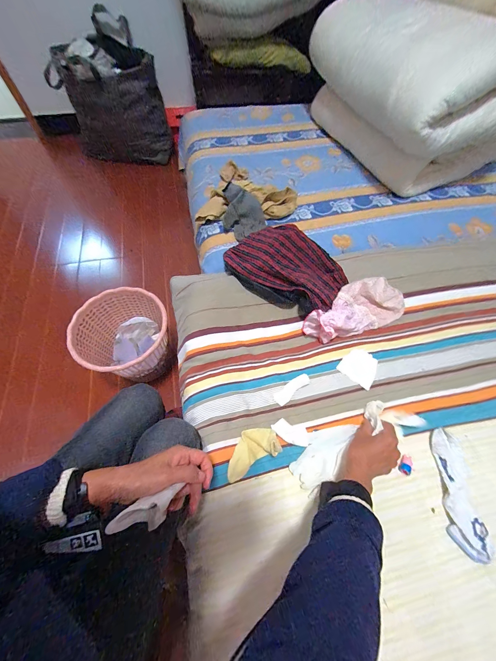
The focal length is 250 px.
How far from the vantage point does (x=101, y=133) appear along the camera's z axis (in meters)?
1.28

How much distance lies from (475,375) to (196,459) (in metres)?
0.59

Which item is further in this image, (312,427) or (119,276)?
(119,276)

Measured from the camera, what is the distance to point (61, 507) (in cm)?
28.0

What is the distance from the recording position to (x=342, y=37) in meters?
0.76

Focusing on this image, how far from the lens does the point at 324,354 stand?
0.56 metres

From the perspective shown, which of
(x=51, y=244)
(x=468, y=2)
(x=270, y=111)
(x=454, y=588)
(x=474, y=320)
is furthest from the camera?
(x=51, y=244)

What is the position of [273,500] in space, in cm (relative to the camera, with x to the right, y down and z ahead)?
(4.3, 29.1, 42.7)

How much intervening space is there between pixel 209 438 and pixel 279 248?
0.44 metres

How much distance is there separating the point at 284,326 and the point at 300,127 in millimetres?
877

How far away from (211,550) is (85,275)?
1.25m

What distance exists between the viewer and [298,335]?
587mm

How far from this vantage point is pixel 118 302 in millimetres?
831

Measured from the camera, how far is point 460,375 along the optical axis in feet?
1.74

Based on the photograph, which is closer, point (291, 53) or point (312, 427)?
point (312, 427)

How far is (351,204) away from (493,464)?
73.6 centimetres

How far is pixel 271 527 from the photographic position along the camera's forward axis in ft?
1.34

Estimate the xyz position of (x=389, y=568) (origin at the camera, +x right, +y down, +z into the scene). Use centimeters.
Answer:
(22.2, 37.3, 39.2)

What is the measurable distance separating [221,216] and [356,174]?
50.9 centimetres

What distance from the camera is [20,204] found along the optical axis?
110.8 centimetres

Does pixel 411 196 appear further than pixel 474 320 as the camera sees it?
Yes

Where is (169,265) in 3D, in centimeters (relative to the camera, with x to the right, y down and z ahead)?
(-42.3, -35.0, 134.8)

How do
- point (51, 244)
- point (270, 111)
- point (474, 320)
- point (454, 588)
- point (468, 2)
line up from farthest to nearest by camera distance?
1. point (51, 244)
2. point (270, 111)
3. point (468, 2)
4. point (474, 320)
5. point (454, 588)
